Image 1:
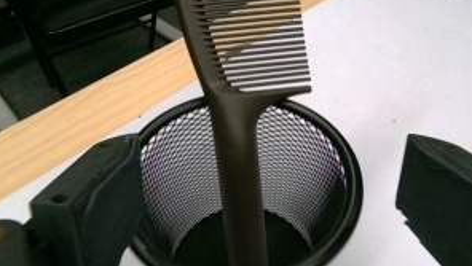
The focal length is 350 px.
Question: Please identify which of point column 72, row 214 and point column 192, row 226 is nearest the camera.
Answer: Between point column 192, row 226 and point column 72, row 214, the nearer to the camera turns out to be point column 72, row 214.

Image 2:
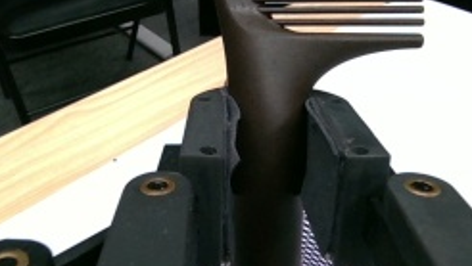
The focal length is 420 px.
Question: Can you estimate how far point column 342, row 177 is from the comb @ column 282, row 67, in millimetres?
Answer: The vector from the comb @ column 282, row 67 to point column 342, row 177 has a length of 32 mm.

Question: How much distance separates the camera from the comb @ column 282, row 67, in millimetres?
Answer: The camera is separated from the comb @ column 282, row 67 by 98 mm.

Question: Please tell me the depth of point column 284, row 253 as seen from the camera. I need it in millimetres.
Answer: The distance between the lens and point column 284, row 253 is 109 mm.

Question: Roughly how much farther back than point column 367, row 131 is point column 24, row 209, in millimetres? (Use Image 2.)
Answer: The distance from the camera to point column 24, row 209 exceeds that to point column 367, row 131 by 181 mm.

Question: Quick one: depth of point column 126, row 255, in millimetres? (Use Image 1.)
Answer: Looking through the camera, point column 126, row 255 is about 209 mm away.

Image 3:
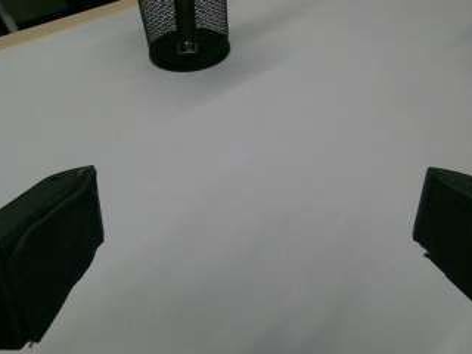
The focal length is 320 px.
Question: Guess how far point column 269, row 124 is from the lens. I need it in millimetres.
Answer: The depth of point column 269, row 124 is 246 mm.

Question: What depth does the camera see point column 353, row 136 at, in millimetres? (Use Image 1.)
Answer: The distance from the camera to point column 353, row 136 is 271 mm.

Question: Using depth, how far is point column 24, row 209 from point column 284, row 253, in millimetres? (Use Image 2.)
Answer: The distance from point column 24, row 209 to point column 284, row 253 is 220 mm.

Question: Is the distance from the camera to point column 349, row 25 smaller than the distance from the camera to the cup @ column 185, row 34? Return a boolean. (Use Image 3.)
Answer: false

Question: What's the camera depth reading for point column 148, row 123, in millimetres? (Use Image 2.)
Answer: In camera coordinates, point column 148, row 123 has a depth of 336 mm.

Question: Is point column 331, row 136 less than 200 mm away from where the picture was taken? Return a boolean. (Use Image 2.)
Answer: true

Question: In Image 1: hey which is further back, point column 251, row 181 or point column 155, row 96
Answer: Of point column 251, row 181 and point column 155, row 96, the camera is farther from point column 155, row 96.

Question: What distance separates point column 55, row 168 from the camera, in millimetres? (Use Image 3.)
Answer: Point column 55, row 168 appears at a camera distance of 222 mm.

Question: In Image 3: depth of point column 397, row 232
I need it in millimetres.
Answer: Relative to the camera, point column 397, row 232 sits at a depth of 179 mm.

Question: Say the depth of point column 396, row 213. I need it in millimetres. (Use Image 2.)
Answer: Measured from the camera, point column 396, row 213 is 70 mm away.

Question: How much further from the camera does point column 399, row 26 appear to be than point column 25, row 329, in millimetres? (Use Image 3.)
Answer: The depth of point column 399, row 26 minus the depth of point column 25, row 329 comes out to 287 mm.

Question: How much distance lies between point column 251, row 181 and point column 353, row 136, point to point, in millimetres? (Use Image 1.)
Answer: The 3D distance between point column 251, row 181 and point column 353, row 136 comes to 178 mm.

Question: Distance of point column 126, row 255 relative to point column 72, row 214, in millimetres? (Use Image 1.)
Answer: Point column 72, row 214 and point column 126, row 255 are 160 mm apart.

